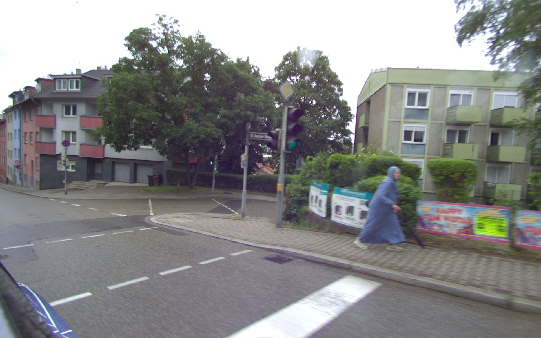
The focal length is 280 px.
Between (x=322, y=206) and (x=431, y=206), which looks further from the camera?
(x=322, y=206)

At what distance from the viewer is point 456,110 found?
21.0 meters

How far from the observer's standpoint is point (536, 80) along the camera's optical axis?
7.82 meters

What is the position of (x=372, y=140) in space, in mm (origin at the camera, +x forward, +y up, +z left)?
(26115, 2471, -9816)

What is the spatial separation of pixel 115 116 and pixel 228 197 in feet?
30.4

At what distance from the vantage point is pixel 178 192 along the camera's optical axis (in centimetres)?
2216

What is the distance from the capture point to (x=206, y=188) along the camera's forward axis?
2478cm

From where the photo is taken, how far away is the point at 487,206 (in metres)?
4.81

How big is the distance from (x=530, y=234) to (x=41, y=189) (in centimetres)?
3811

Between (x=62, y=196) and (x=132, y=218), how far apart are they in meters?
17.5

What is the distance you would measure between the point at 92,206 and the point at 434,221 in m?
16.9

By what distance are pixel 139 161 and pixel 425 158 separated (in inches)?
989

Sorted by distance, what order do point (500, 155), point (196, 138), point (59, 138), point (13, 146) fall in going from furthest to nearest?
point (13, 146) → point (59, 138) → point (500, 155) → point (196, 138)

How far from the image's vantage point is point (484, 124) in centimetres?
2185

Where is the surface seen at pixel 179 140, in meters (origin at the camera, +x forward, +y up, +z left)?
(18.89, 1.82, 5.83)

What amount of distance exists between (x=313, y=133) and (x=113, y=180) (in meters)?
20.9

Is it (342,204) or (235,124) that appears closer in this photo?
(342,204)

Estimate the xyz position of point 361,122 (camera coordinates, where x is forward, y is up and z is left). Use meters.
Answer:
(28.53, 4.46, -9.65)

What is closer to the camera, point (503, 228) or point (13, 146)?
point (503, 228)

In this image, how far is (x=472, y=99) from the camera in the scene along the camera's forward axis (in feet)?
72.0

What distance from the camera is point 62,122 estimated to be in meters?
28.9

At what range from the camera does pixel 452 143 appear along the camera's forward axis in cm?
2215

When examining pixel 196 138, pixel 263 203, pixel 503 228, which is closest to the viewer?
pixel 503 228
